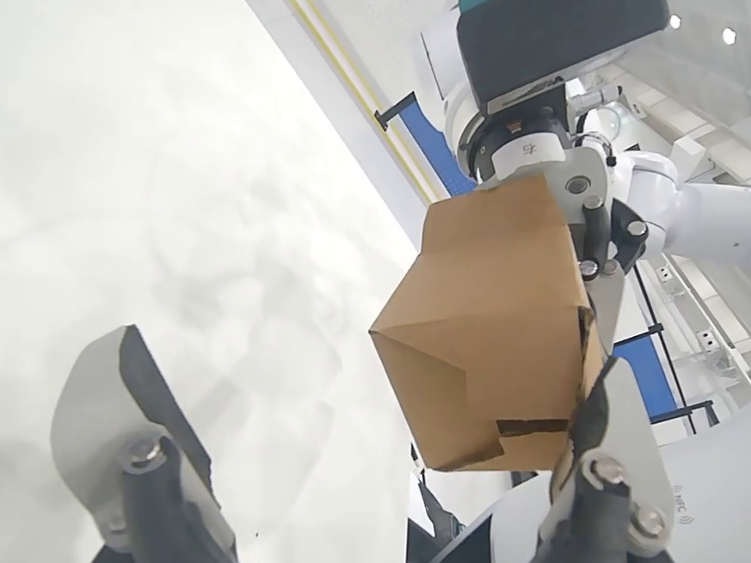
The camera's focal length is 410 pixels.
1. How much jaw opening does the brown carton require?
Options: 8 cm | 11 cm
8 cm
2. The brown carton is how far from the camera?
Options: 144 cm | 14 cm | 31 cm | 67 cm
14 cm
